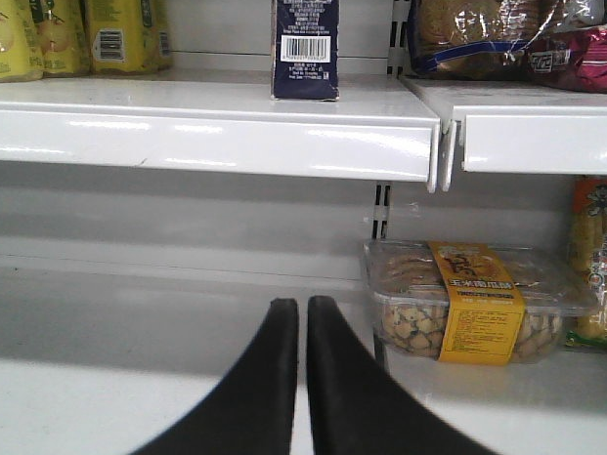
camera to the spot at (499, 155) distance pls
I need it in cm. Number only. 24.0
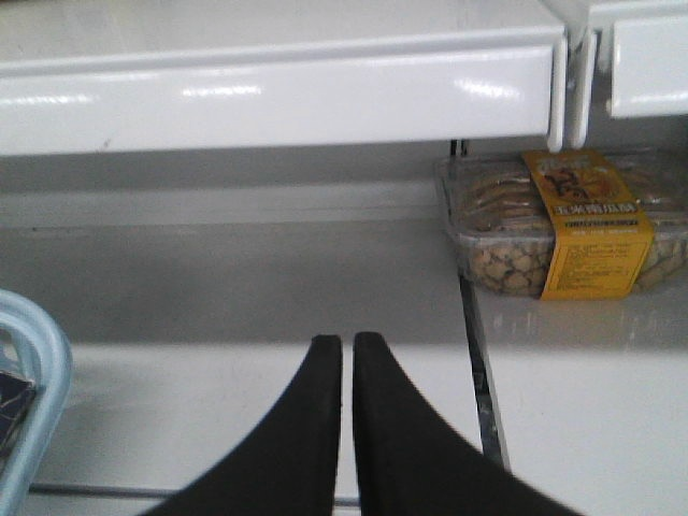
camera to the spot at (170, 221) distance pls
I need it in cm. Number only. 64.7
